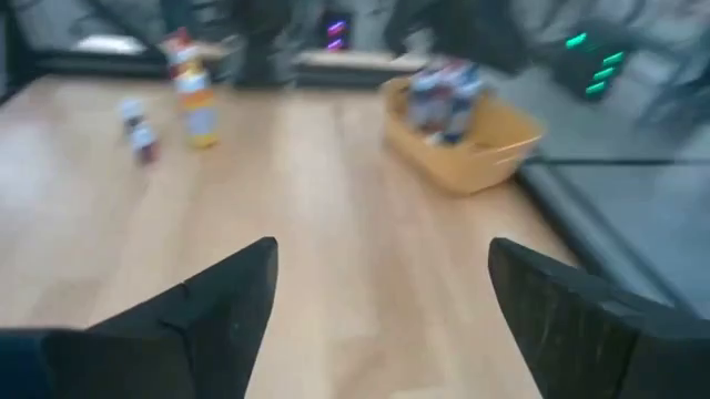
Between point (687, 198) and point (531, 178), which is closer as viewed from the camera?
point (531, 178)

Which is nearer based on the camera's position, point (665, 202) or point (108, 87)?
point (108, 87)

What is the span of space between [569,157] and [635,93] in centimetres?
125.1

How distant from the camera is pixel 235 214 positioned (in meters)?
0.401

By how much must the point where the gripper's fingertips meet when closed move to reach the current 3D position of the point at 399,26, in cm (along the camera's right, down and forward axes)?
(2.6, -15.4, 17.5)

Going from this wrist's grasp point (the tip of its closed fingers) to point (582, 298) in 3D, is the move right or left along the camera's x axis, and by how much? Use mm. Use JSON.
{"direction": "right", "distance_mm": 35}

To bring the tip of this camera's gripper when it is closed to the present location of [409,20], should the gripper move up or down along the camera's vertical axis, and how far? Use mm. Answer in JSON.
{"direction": "up", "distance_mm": 156}

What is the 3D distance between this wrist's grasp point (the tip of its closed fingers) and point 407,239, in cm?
30.1

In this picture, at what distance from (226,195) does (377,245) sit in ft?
0.609

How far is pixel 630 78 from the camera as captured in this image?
2.891 meters

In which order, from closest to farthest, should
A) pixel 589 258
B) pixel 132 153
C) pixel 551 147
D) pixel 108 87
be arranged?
1. pixel 589 258
2. pixel 132 153
3. pixel 108 87
4. pixel 551 147

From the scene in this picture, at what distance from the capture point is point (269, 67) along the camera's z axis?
62.7cm

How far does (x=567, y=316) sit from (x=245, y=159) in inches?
17.87

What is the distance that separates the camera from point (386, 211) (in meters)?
0.436

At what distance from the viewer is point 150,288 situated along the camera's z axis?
0.318 meters

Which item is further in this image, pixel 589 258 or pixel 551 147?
pixel 551 147

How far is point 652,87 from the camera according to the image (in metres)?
2.809

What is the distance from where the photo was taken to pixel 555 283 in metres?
0.079

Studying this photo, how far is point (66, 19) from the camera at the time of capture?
622 mm

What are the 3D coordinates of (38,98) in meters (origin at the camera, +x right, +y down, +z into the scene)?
(-0.475, -0.148, 0.536)

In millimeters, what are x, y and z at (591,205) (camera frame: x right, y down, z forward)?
(1273, 48, 1912)

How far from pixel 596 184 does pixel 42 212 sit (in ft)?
8.041

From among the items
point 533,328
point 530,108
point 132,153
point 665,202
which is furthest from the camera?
point 530,108

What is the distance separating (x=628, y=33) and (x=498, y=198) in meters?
3.173

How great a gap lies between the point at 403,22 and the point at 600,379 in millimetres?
275

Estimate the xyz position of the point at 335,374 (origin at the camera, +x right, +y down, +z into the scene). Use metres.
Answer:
(-0.015, 0.140, 0.282)

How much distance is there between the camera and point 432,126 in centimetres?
54.3
